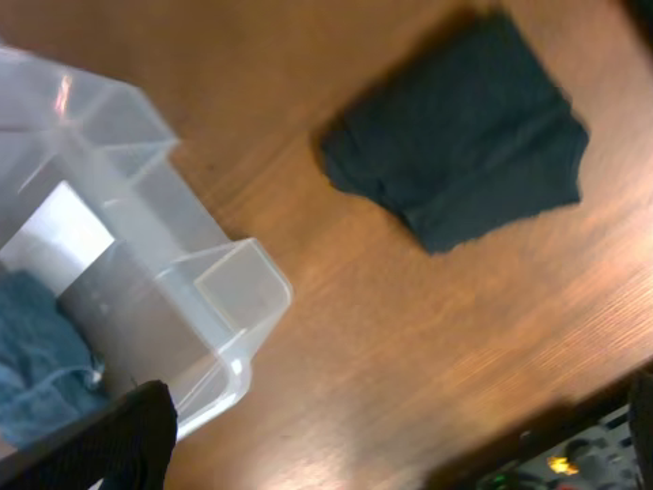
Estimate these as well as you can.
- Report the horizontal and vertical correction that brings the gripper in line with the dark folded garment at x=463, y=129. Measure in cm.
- 5.4 centimetres right; 1.5 centimetres up
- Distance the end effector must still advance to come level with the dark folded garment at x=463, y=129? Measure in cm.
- 24.2 centimetres
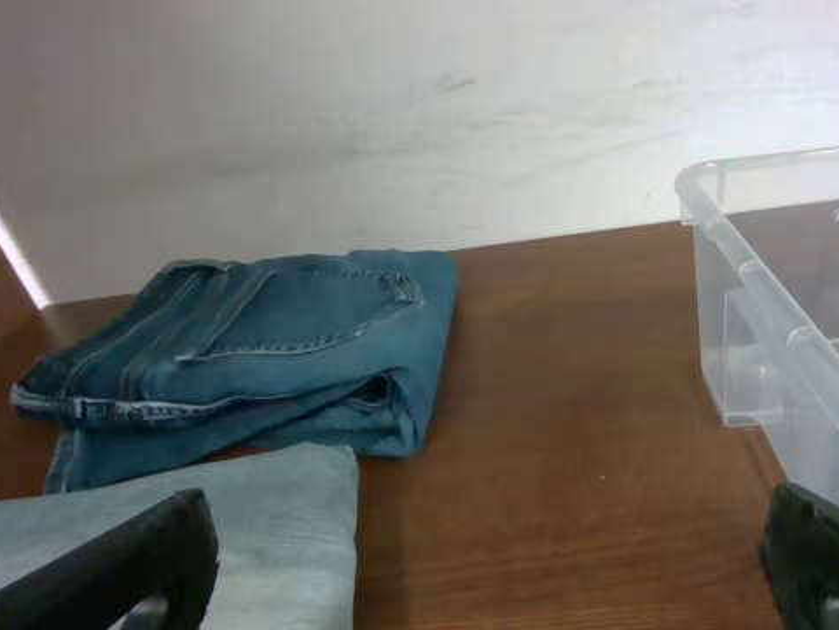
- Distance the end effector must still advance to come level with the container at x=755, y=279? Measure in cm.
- 14.3 centimetres
